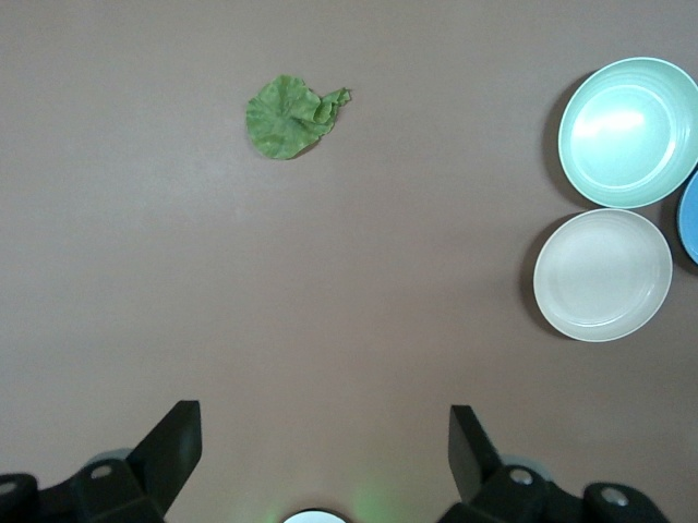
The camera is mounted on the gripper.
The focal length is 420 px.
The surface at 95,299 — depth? 65.7 centimeters
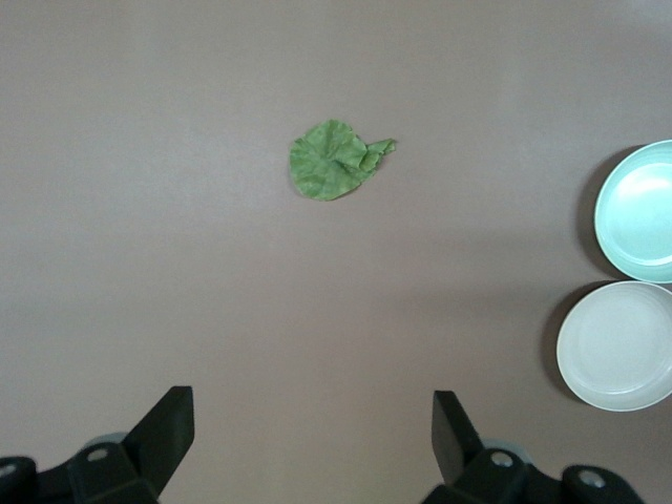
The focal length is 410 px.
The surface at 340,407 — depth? 63.8 centimeters
